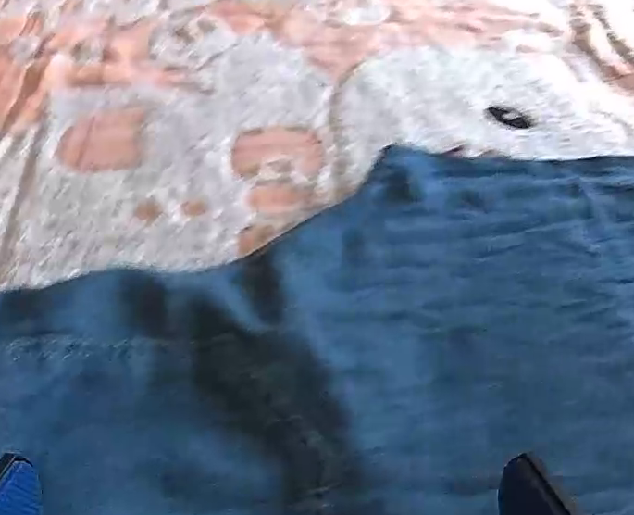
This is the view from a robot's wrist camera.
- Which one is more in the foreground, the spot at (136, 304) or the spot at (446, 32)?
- the spot at (136, 304)
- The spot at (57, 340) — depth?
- approximately 6.6 inches
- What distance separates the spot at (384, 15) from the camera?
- approximately 16.8 inches
